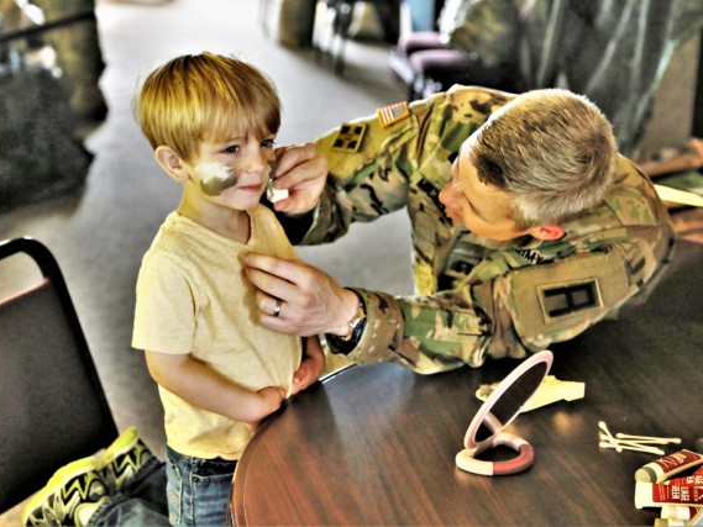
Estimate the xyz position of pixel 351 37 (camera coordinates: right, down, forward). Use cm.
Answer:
(0, -151, 564)

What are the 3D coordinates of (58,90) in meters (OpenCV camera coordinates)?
(-1.35, -0.80, 3.92)

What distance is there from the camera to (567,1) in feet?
9.91

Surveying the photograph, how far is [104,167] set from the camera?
3.81 meters

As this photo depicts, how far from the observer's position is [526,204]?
1.26m

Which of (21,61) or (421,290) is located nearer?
(421,290)

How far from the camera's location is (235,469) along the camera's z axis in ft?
3.85

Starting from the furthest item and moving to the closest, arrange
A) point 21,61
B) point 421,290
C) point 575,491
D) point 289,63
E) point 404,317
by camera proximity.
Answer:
point 289,63
point 21,61
point 421,290
point 404,317
point 575,491

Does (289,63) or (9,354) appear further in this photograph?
(289,63)

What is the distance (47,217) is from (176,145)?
8.33ft

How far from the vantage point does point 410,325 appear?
127 centimetres

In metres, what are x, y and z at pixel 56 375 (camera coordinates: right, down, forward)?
(-0.50, 0.19, 1.43)

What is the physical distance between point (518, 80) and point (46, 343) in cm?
231

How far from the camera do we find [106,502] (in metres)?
1.47

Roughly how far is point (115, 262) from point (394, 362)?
209 cm

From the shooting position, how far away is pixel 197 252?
3.72 feet

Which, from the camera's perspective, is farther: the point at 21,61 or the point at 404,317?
the point at 21,61

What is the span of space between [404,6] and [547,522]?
460 cm

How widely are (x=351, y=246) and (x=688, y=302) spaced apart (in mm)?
1775

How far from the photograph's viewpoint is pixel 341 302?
1213 mm

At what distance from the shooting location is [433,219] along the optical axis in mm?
1572

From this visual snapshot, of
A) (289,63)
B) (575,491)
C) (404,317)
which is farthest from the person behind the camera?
(289,63)

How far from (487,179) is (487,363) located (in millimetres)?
285
